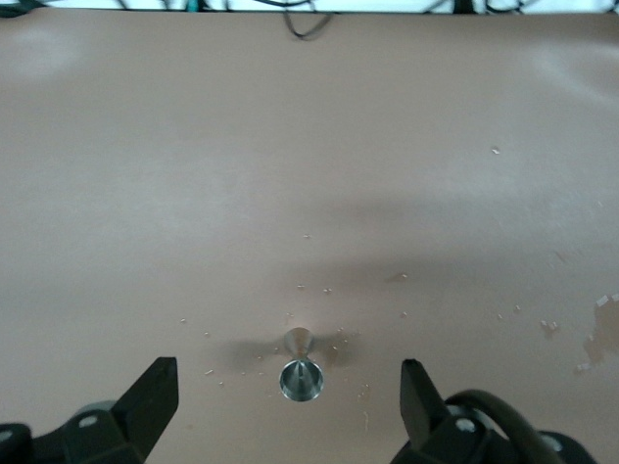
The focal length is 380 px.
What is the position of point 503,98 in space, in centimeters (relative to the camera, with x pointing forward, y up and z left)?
(51.5, 18.3, -26.6)

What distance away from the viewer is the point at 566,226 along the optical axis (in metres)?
0.532

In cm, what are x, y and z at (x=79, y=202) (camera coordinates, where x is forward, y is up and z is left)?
(49.0, 3.9, 29.7)

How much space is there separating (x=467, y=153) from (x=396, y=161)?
0.330 feet

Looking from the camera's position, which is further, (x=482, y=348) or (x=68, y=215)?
(x=482, y=348)

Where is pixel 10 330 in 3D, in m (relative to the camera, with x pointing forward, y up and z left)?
(0.496, -0.129, 0.393)

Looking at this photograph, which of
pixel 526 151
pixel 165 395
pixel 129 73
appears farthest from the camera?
pixel 526 151

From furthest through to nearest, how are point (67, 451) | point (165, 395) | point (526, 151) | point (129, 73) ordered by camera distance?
1. point (526, 151)
2. point (129, 73)
3. point (165, 395)
4. point (67, 451)

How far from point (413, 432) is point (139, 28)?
0.542m

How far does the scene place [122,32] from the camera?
1.578 feet

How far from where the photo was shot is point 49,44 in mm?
477

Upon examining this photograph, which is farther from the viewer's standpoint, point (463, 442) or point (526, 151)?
point (526, 151)

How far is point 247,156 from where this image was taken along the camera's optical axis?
19.67 inches

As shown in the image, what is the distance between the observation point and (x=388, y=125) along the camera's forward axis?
0.508 metres

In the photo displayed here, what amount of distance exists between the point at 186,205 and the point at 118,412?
1.336 feet

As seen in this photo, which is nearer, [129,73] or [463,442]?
[463,442]

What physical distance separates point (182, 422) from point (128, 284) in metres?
0.204

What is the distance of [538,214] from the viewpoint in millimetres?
529

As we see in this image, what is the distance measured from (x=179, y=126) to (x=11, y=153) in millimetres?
214

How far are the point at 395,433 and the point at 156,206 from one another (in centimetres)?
45.9

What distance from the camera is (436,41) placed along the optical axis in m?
0.505

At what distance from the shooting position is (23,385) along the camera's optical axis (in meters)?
0.502

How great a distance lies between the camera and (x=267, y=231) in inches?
20.01
